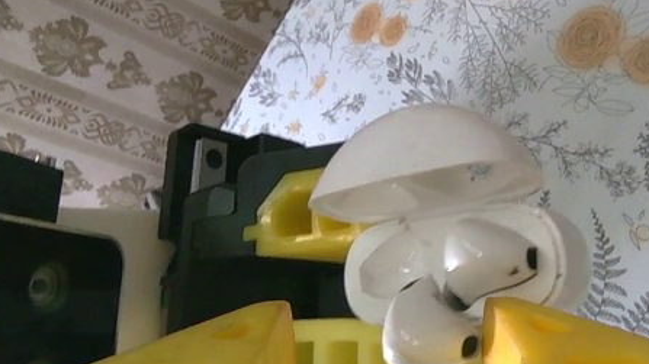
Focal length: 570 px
distance gripper fingertips→the tiny white earbud at [427, 337] in centimeters? Digits only.
0.8
